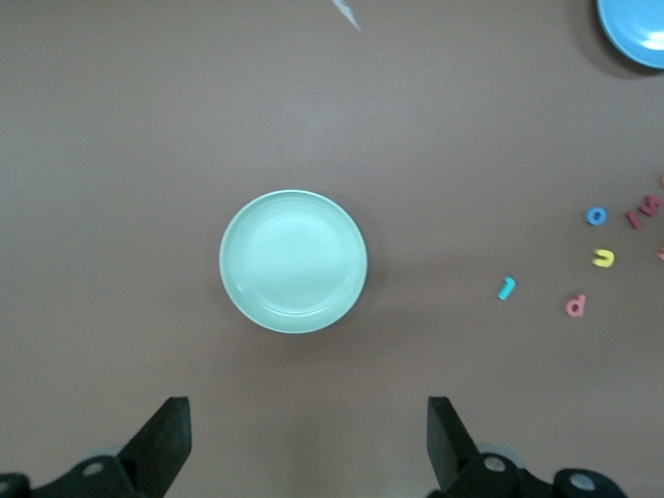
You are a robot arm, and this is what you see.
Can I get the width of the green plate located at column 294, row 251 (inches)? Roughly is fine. 8
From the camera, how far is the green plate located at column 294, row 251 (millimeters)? 560
